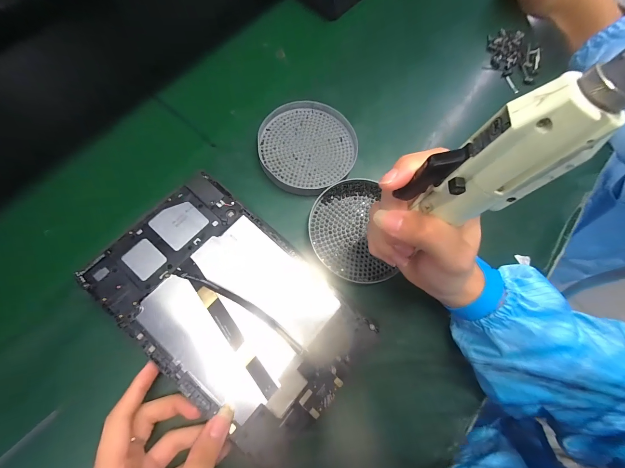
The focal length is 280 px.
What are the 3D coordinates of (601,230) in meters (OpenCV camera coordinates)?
(0.581, -0.007, 0.553)

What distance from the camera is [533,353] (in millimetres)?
231

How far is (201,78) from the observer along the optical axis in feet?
1.200

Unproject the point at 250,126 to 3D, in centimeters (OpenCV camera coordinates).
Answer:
(-7.7, -13.5, 34.4)

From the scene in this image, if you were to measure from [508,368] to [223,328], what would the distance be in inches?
9.98

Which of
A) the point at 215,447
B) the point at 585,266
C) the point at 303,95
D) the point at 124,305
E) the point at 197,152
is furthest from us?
the point at 585,266

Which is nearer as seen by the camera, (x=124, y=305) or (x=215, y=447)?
(x=215, y=447)

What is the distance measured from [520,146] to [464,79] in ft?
1.047

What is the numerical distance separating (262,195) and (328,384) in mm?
201

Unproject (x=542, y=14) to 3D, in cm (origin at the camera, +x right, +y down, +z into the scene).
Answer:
(33.0, -31.6, 39.5)

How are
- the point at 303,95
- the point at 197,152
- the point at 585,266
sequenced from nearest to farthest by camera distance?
the point at 197,152, the point at 303,95, the point at 585,266

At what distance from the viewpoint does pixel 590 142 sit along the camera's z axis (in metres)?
0.111

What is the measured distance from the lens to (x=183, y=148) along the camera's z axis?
338 mm

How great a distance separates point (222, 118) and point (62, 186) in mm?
191

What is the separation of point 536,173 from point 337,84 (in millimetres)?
316

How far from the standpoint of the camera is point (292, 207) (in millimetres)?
310

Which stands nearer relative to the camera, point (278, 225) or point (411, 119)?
point (278, 225)

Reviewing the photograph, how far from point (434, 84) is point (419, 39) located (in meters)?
0.099

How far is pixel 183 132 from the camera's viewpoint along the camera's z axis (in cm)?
34.1

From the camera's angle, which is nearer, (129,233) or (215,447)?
(215,447)

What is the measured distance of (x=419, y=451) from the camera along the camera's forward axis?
0.274 metres

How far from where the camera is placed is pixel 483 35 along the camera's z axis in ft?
1.366

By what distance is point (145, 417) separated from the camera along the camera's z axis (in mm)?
229
